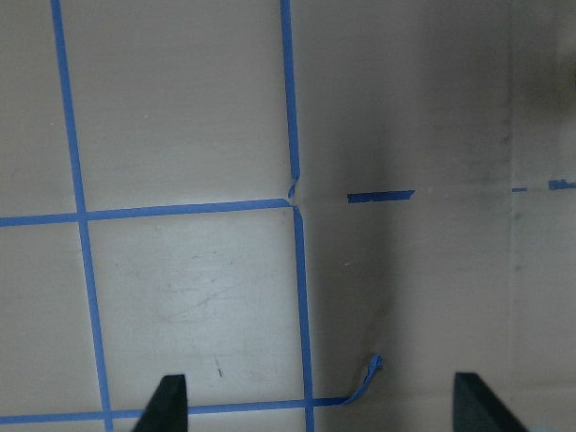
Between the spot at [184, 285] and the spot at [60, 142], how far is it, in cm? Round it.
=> 21 cm
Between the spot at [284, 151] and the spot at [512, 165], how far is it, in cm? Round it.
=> 25 cm
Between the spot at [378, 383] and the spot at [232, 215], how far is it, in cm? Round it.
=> 26 cm
